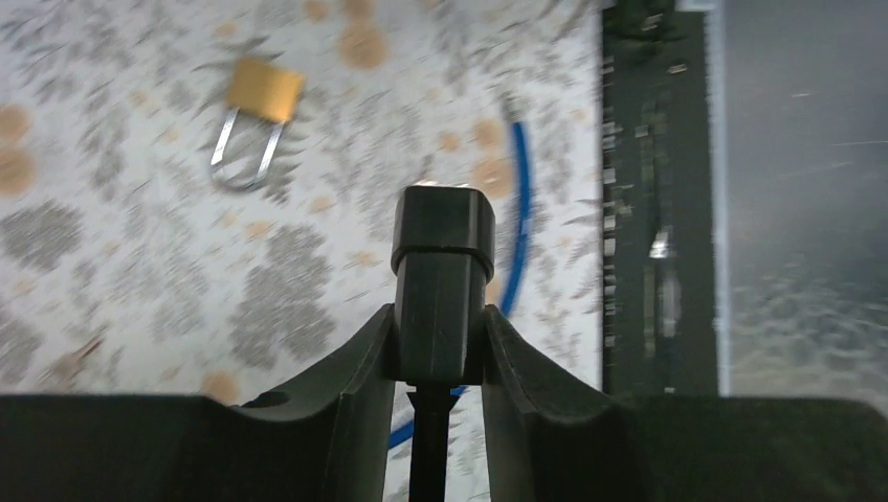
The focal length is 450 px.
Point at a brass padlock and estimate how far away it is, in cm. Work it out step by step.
Location: (266, 86)
Opposite edges: (231, 188), (272, 66)
Size in the image = √((272 − 231)² + (188 − 66)²) = 129 px
Real size ≈ 11.2 cm
Depth = focal length × real size / size in the image = 450 × 11.2 / 129 = 39.1 cm
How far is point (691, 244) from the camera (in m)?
0.46
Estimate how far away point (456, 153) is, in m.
0.43
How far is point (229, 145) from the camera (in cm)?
39.6
